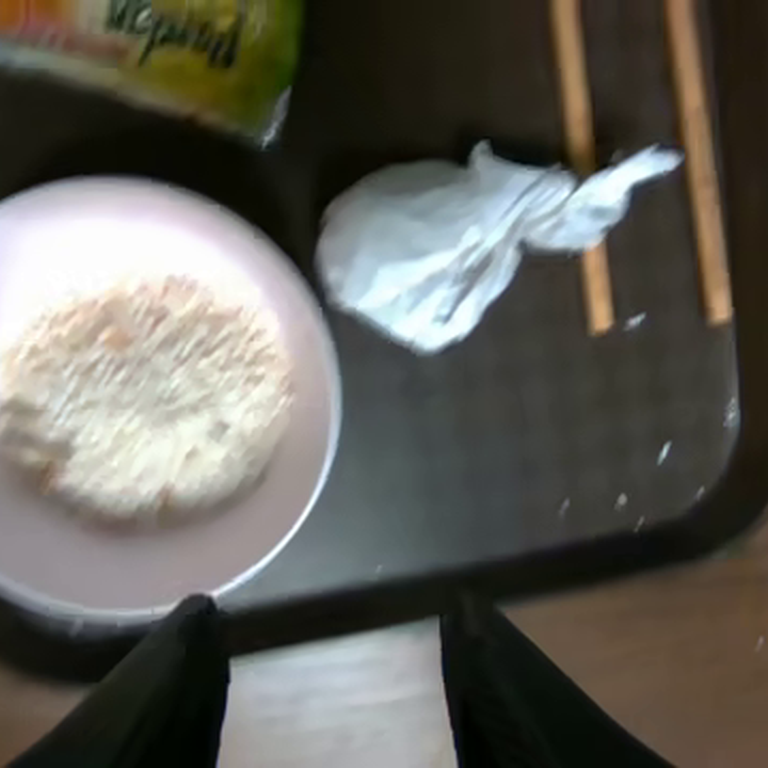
> Looking at this frame, should the TCP go left to align with the white tissue? Answer in JSON.
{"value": false}
> I need the approach-axis distance from the fingertips to the brown tray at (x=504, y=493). Report lengths in inches. Answer in JSON.
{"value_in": 5.3}
> What is the distance between the camera and the white tissue, in inches? Answer in JSON.
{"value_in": 8.1}
> Is the brown tray found on the right side of the jaws from the camera's view? Answer in JSON.
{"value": true}
